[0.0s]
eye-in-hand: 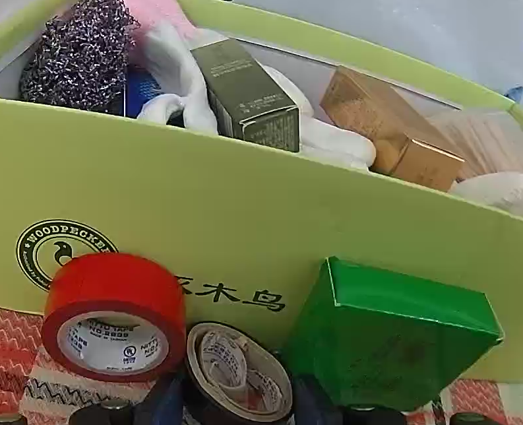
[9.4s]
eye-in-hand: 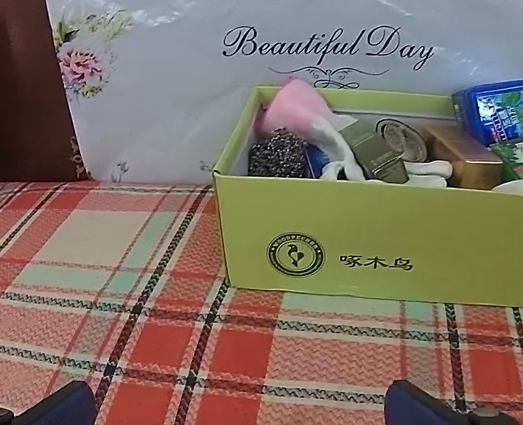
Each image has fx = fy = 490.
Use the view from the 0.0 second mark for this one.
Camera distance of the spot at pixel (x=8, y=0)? 23.1 cm.
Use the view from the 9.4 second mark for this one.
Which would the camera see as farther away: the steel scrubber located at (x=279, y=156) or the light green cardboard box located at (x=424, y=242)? The steel scrubber.
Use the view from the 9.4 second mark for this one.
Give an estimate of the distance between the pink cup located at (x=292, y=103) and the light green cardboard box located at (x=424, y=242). 15.1 cm.
